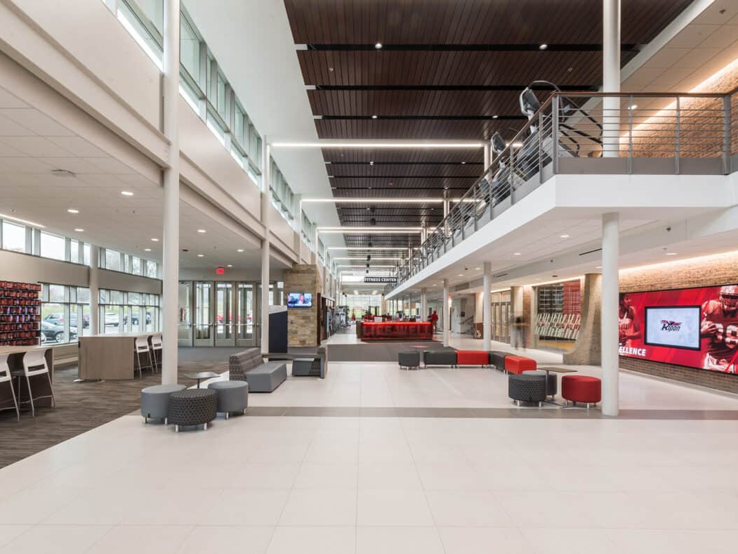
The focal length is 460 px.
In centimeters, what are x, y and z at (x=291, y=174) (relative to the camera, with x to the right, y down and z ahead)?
(-314, -412, 1854)

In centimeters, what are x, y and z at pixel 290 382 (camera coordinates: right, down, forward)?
(-182, 243, 1064)

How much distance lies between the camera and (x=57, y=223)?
11548 mm

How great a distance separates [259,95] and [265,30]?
2.72 meters

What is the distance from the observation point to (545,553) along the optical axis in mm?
3194

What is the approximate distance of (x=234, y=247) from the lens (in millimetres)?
14882

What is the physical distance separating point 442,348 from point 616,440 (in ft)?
33.4

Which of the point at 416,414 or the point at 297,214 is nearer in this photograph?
the point at 416,414

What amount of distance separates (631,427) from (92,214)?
1110 cm

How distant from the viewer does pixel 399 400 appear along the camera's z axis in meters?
8.54

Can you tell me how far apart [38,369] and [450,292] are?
79.0 feet

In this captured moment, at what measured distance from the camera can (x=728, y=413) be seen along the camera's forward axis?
7.76 meters

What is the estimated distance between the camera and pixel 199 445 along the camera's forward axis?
222 inches

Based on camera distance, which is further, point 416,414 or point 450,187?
point 450,187

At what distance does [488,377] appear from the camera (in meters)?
11.6

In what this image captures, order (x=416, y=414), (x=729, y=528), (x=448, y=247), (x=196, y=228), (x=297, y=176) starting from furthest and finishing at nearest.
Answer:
(x=297, y=176)
(x=448, y=247)
(x=196, y=228)
(x=416, y=414)
(x=729, y=528)

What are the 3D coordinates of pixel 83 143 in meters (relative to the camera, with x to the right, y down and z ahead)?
(-3.58, -1.67, 5.75)

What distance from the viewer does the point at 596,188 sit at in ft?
22.7

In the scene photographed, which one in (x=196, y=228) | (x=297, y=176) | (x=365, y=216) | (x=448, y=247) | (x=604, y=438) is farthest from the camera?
(x=365, y=216)

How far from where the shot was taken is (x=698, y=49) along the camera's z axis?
8936 mm

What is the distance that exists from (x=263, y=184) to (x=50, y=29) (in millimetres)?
10219

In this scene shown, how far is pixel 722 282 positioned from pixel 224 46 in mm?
11841

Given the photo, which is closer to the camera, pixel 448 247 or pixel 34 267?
pixel 34 267
